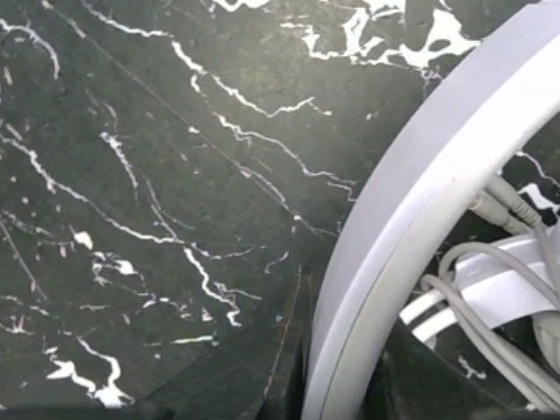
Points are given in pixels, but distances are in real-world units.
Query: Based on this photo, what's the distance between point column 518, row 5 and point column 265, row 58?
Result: Estimated: 112 mm.
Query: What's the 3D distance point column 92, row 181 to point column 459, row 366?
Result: 185 mm or so.
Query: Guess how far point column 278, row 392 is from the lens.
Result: It's about 83 mm away.
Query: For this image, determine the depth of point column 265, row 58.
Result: About 293 mm from the camera.
